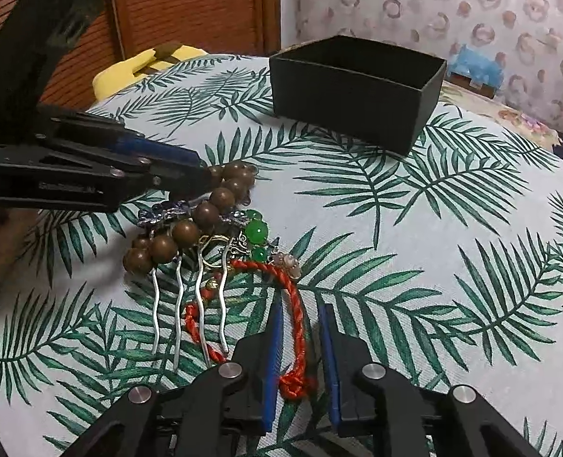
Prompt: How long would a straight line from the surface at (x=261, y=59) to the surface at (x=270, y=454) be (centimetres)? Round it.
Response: 44 cm

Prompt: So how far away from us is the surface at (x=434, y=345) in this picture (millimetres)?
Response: 114 mm

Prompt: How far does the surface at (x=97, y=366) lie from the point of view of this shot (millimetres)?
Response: 115 mm

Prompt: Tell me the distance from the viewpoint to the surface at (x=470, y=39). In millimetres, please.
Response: 1332 mm

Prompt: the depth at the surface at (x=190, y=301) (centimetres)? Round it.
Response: 14 cm

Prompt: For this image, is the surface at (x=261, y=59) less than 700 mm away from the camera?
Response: Yep

